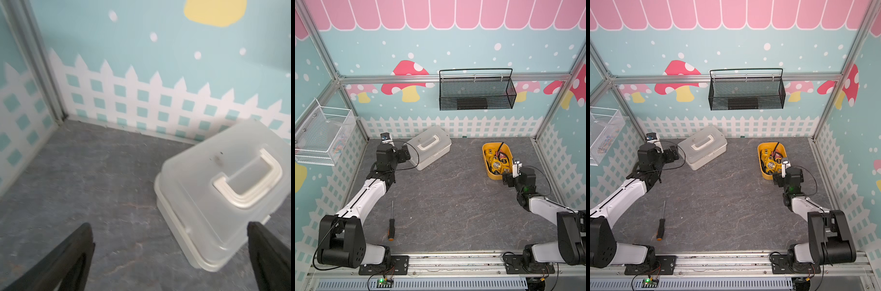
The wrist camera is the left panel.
Is the white case at (x=223, y=196) left or right of the gripper, and by how much? Roughly is fine. -> 3 inches right to line up with the white case at (x=223, y=196).
What is the remaining forward travel for the fingers to reach the white case at (x=223, y=196)? Roughly is fine. -> About 4 inches along the axis.
